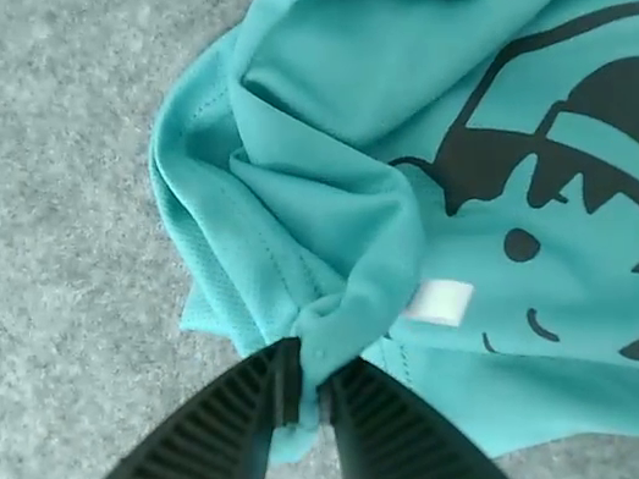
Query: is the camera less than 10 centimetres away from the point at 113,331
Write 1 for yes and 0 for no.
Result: 0
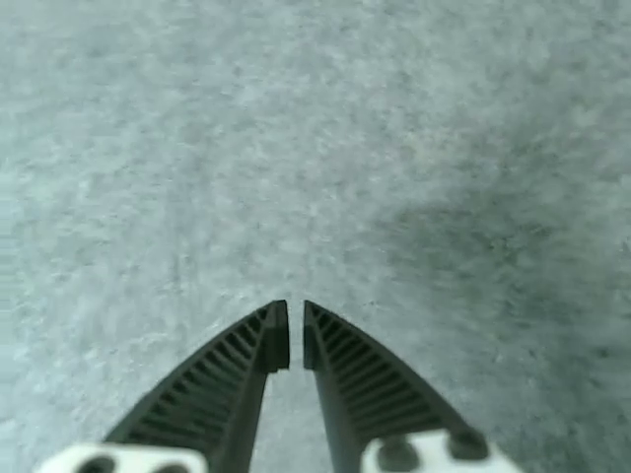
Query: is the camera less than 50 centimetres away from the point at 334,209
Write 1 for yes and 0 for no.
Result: 1
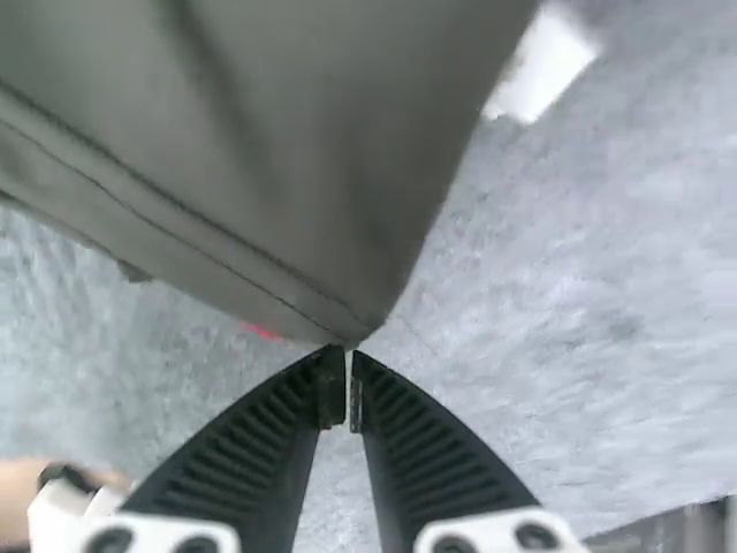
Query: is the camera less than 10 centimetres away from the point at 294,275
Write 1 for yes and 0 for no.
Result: 0
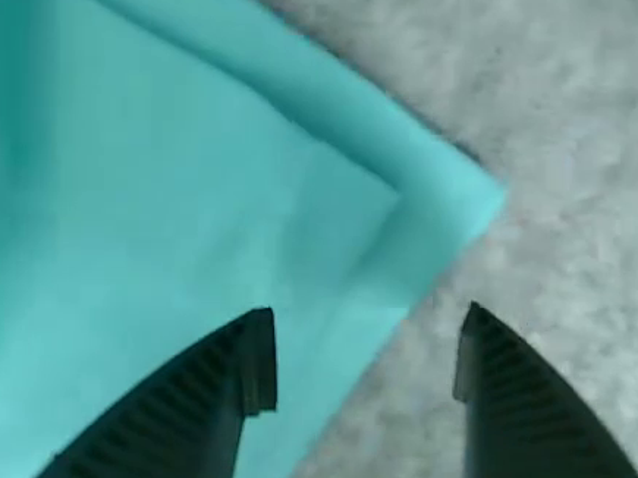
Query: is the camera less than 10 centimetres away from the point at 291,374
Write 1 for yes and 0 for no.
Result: 0
